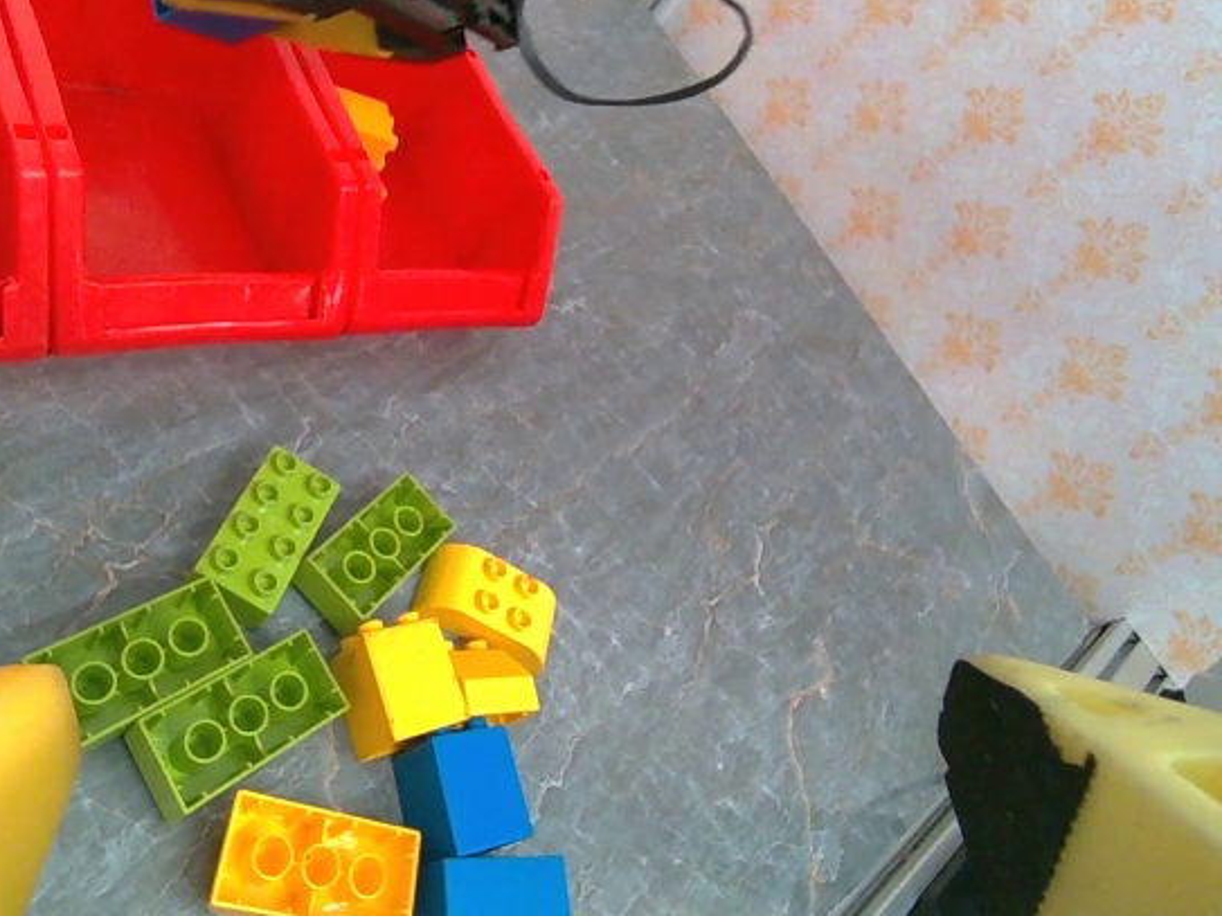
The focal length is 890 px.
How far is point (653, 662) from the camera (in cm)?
41.7
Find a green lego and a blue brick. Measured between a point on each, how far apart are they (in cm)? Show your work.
Green lego: at (259, 707), depth ~ 29.0 cm
Blue brick: at (460, 782), depth ~ 30.2 cm
Offset across the image ~ 7.2 cm
Depth offset = 30.2 - 29.0 = 1.2 cm
Straight-line distance = sqrt(offset across the image**2 + depth offset**2) = sqrt(7.2**2 + 1.2**2) = 7.3 cm
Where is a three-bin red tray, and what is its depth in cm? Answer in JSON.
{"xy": [30, 172], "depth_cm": 28.8}
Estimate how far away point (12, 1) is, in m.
0.32
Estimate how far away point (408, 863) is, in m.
0.28
